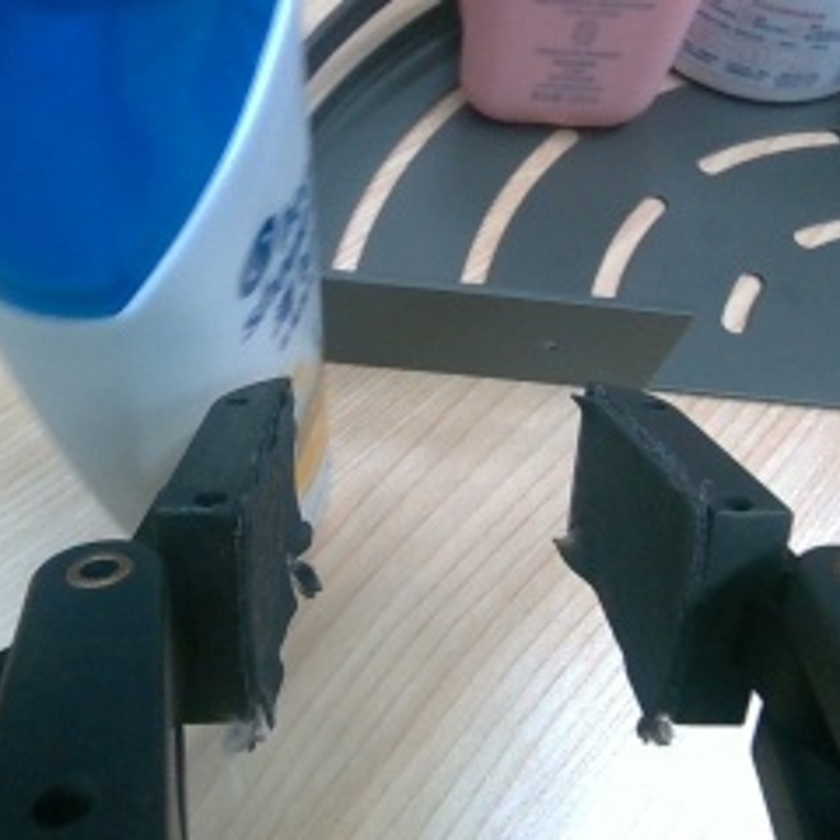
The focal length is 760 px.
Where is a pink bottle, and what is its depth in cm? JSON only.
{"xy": [565, 61], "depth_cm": 23.7}
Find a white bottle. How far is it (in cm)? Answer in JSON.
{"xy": [778, 50], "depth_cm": 25.3}
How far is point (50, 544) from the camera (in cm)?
20.0
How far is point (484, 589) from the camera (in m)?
0.196
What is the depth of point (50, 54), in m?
0.063
